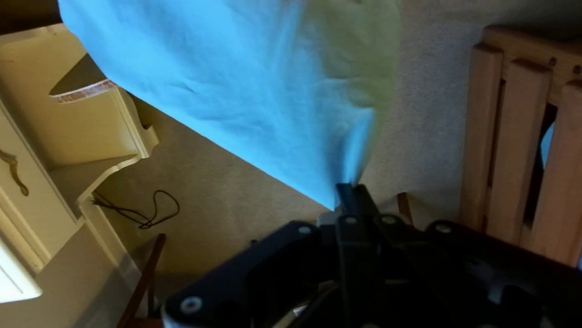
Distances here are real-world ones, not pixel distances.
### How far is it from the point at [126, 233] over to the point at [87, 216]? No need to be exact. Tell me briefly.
Roughly 18 centimeters.

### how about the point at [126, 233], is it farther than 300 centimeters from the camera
nope

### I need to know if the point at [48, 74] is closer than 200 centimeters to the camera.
yep

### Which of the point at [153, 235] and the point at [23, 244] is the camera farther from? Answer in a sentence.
I'd go with the point at [153, 235].

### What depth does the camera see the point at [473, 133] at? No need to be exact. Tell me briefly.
Somewhere near 116 centimeters.

